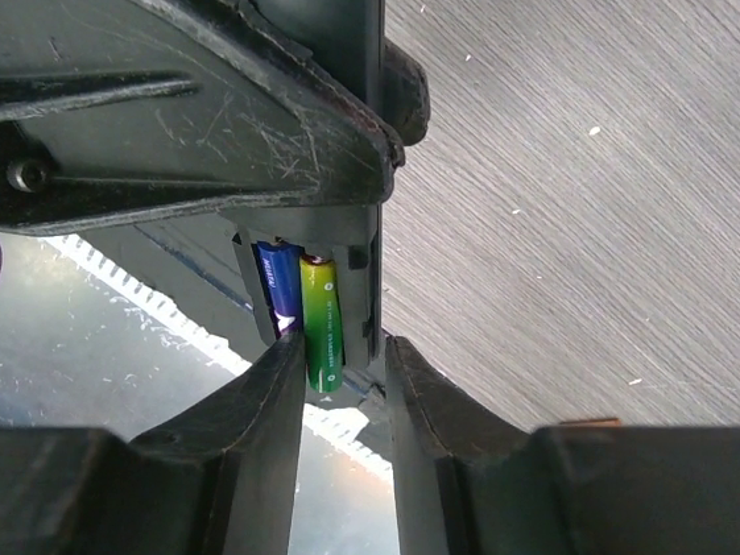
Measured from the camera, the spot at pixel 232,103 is 8.4 centimeters away.
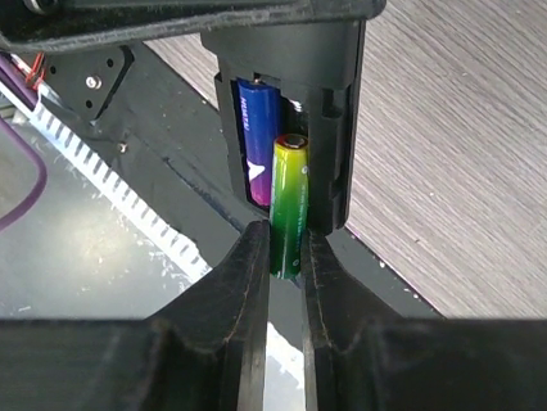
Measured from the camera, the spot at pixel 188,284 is 41.5 centimeters away.
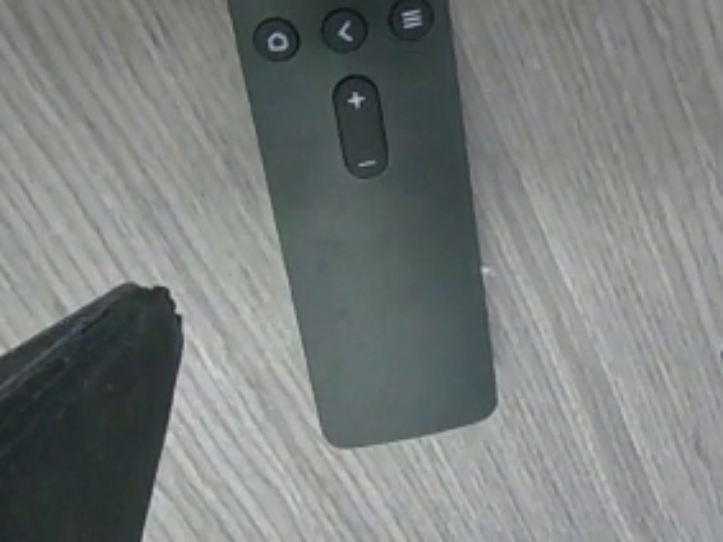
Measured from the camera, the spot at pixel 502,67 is 19.3 centimeters away.
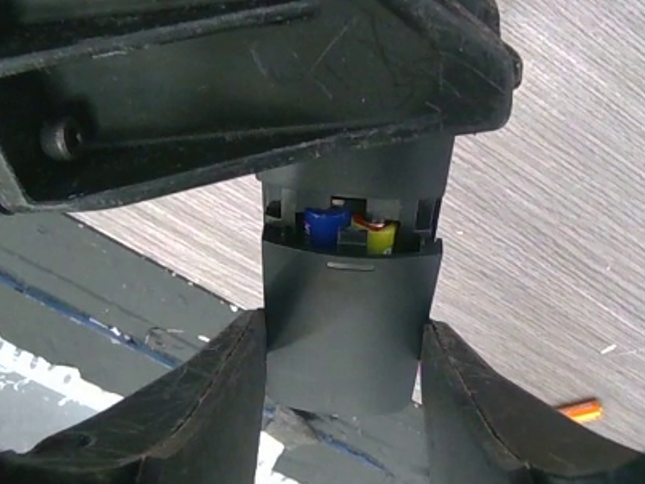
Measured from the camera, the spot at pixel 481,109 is 10.1 centimeters away.
